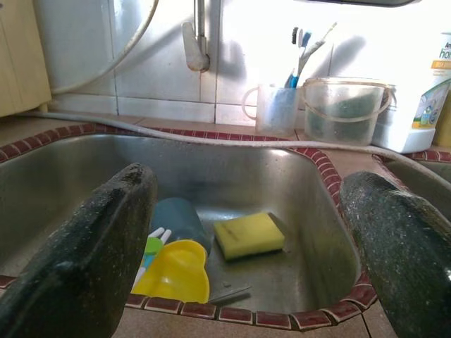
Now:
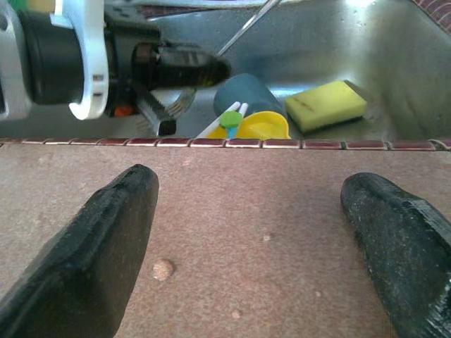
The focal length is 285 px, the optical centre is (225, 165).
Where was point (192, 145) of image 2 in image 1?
hidden
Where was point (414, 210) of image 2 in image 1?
on the gripper
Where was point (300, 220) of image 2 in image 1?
out of view
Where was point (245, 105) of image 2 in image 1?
[169, 232]
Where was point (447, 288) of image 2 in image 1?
on the gripper
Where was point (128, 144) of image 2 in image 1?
hidden
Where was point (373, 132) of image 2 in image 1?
[289, 266]
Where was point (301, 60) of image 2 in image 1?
[233, 190]
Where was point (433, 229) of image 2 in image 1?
on the gripper
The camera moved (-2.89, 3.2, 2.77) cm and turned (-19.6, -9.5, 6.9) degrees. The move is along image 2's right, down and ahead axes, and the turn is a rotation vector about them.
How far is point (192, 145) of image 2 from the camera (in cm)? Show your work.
Same point in image 1: hidden, so can't triangulate
Depth by eye ≈ 15.0 cm
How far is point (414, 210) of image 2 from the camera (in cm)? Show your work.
Same point in image 1: it moves with the camera, so can't triangulate
Depth by eye ≈ 7.1 cm
